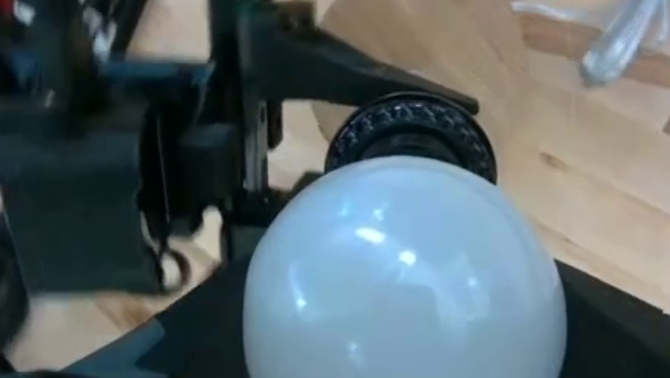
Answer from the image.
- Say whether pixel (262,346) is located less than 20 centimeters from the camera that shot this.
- yes
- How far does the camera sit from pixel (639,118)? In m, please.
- Looks like 0.332 meters.
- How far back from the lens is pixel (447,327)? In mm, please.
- It's about 77 millimeters away.
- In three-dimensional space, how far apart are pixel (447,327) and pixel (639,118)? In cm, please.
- approx 32.6 centimeters
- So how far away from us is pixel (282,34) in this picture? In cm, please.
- 16.3 centimeters.
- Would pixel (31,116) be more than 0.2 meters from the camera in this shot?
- no
